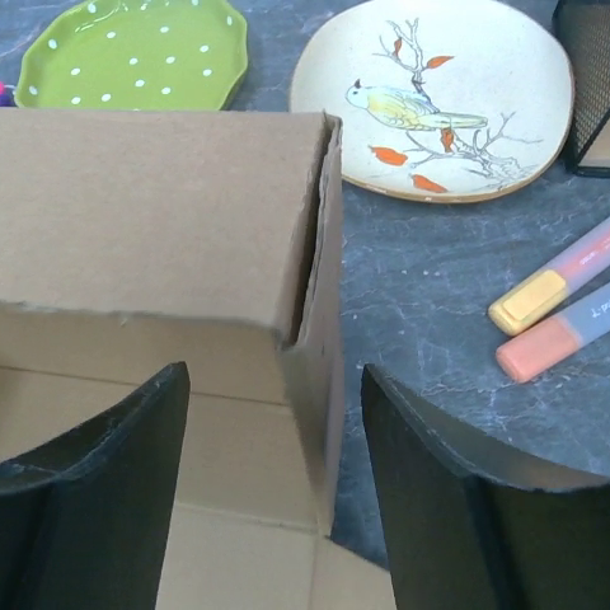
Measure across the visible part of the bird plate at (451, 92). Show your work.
Actual size ≈ 19.2 cm
Opposite edges: (290, 101), (572, 101)
Size in pixels = 572 - 290 = 282 px
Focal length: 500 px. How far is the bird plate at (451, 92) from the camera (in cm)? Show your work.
Depth = focal length × actual size / size in pixels = 500 × 19.2 / 282 = 34.0 cm
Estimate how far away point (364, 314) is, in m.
0.32
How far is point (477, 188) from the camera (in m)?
0.32
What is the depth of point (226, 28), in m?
0.41
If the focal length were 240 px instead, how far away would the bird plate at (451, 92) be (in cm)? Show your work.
Depth = focal length × actual size / size in pixels = 240 × 19.2 / 282 = 16.3 cm
